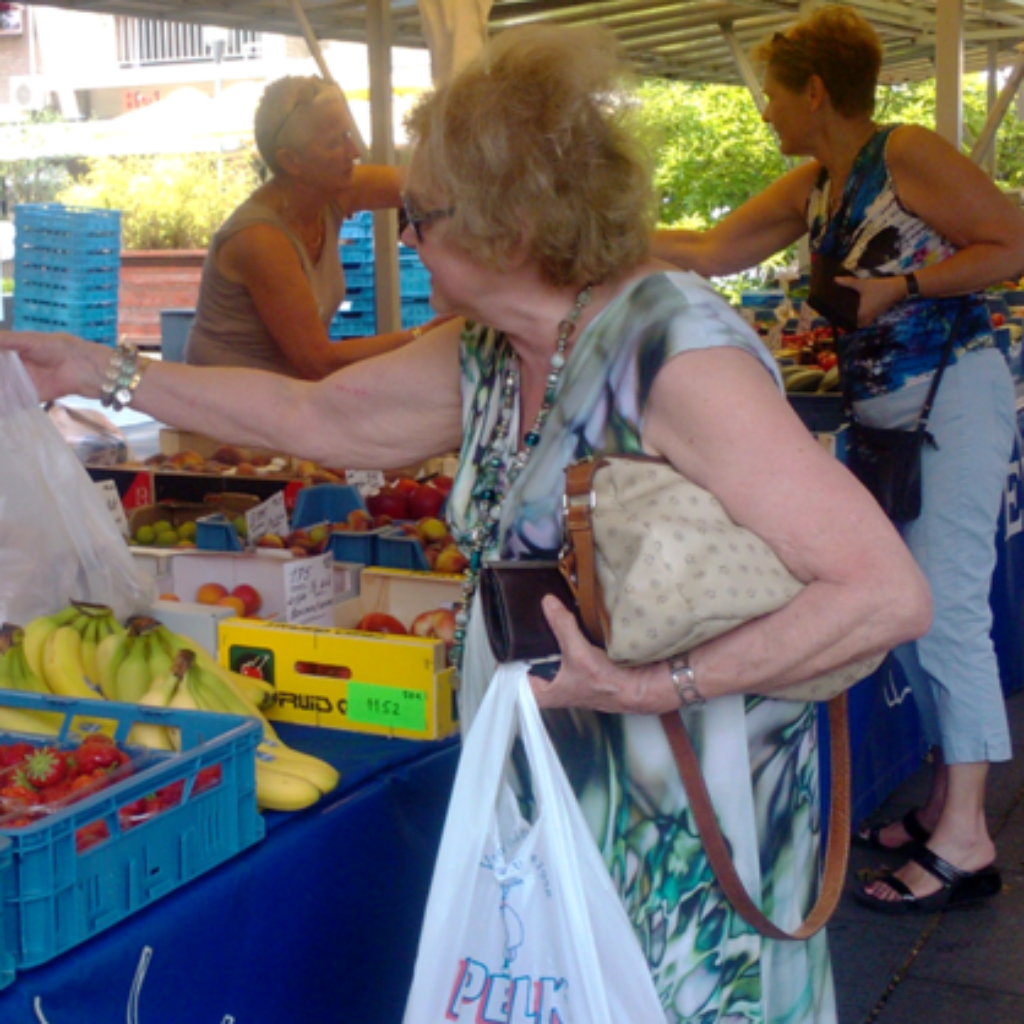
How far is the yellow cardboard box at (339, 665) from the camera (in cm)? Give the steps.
Edges: (218, 654), (450, 654)
Real span ≈ 36.1 cm
Span in pixels = 450 − 218 = 232 px
Focal length ≈ 1700 px
Distance from the camera = focal length × real span ÷ span in pixels = 1700 × 36.1 ÷ 232 = 264.5 cm
